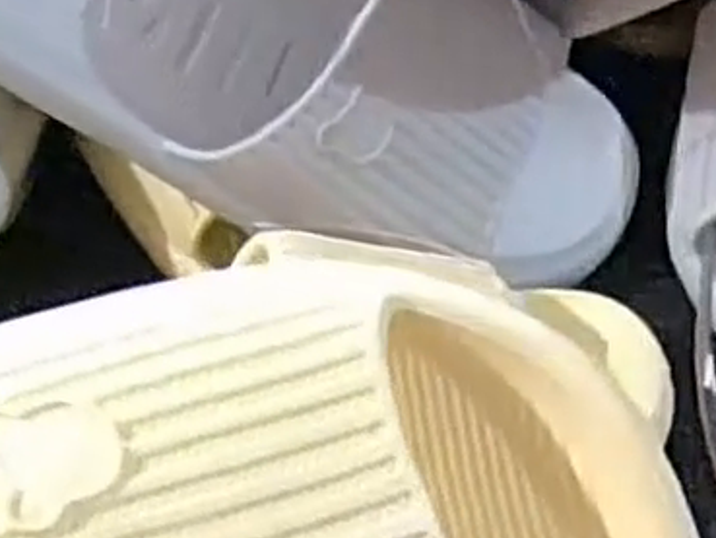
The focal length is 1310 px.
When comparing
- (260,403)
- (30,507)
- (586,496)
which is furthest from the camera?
(586,496)

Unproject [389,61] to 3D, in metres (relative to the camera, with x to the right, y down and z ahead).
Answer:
(0.009, -0.063, 0.396)

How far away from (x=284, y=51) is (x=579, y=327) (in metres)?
0.13

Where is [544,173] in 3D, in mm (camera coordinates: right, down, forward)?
(65, -33, 457)

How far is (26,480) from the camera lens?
19.8cm

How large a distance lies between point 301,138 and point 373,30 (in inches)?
1.58

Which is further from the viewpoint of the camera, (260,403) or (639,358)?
(639,358)

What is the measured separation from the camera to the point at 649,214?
46.5 cm

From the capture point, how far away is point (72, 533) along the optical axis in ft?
0.64

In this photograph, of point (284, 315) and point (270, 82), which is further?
point (270, 82)

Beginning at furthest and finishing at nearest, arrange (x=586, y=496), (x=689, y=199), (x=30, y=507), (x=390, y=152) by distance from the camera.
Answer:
1. (x=689, y=199)
2. (x=390, y=152)
3. (x=586, y=496)
4. (x=30, y=507)

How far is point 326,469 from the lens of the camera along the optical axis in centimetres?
21.3

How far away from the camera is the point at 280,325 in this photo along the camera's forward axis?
0.23 metres

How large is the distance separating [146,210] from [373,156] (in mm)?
95

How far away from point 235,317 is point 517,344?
54 millimetres

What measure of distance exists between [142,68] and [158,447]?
0.24m

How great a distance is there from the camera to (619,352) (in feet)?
1.32

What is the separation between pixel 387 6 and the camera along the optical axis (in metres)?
0.40

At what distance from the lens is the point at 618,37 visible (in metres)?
0.51

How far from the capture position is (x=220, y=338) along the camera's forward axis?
0.728ft

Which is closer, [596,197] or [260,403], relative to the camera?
[260,403]

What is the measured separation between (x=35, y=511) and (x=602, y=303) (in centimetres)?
25.7

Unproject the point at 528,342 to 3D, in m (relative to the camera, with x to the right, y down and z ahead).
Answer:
(0.032, 0.014, 0.245)
